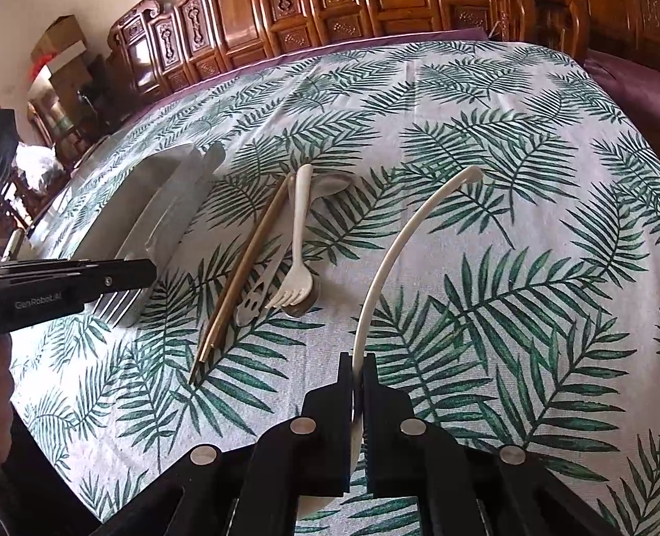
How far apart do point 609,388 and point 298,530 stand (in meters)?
0.192

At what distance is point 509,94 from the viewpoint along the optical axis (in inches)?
12.27

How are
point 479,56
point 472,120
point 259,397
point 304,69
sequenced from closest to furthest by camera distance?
point 259,397, point 472,120, point 479,56, point 304,69

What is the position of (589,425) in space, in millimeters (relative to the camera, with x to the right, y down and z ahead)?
(138, 83, 112)

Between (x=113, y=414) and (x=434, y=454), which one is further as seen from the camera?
(x=113, y=414)

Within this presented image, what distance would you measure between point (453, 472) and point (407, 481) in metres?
0.012

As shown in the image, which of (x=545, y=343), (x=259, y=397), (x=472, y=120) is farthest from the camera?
(x=472, y=120)

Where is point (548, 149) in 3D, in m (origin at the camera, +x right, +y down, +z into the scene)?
(0.206, -0.119, 0.239)

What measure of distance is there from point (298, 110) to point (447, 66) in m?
0.240

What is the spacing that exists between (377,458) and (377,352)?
11.1cm

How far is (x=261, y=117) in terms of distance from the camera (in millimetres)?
431

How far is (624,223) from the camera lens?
171 millimetres

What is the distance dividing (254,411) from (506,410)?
0.478 ft

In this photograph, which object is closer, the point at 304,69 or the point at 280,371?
the point at 280,371

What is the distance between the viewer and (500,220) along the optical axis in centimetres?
20.8

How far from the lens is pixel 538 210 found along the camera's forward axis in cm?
20.3

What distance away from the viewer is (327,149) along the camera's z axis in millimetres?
321

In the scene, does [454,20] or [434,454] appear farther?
[454,20]

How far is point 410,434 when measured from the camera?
73mm

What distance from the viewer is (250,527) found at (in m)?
0.044

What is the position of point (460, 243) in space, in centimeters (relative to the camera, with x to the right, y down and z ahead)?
(8.9, -1.8, 20.6)

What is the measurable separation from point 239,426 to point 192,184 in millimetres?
247

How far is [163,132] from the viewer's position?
22.73 inches
